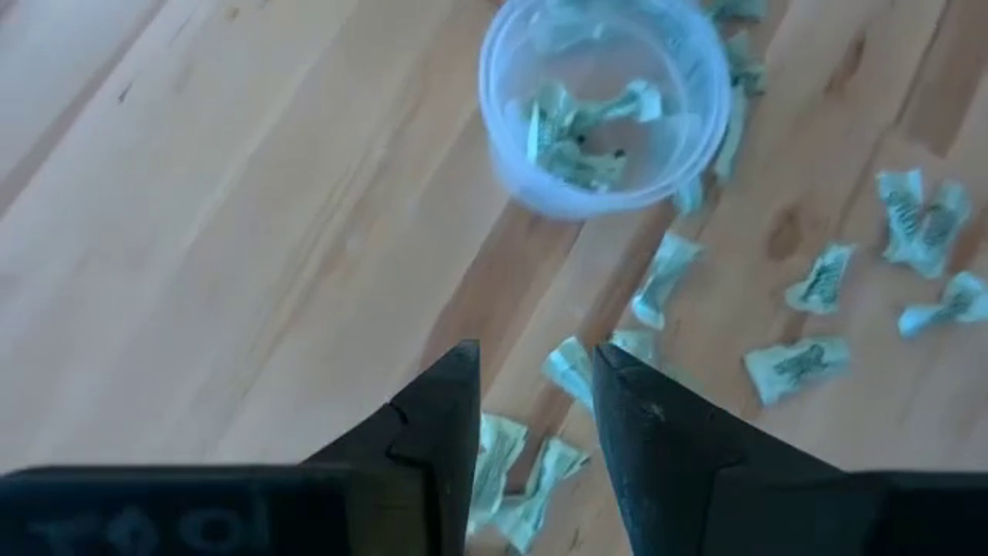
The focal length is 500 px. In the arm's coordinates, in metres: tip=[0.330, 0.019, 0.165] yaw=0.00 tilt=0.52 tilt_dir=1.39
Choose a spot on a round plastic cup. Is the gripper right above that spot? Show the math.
Round plastic cup: pixel (605, 62)
Spot straight below the gripper: (486, 369)
Gap right in the picture ≈ 0.070 m
Gap up in the picture ≈ 0.181 m
Picture right, in the arm's axes = (cos(yaw), sin(yaw)) = (cos(0.00), sin(0.00)) = (1.000, 0.000)
Picture up, in the arm's axes = (-sin(yaw), cos(yaw)) = (0.000, 1.000)
Move = gap right × picture right + gap up × picture up = 0.070 × (1.000, 0.000) + 0.181 × (0.000, 1.000) = (0.070, 0.181) m
New position = tip + move = (0.330, 0.019) + (0.070, 0.181) = (0.400, 0.200) m
Distance to move = √(0.070² + 0.181²) = 0.194 m
Lined up (within 0.02 m)? 0.194 ≥ 0.02, so no
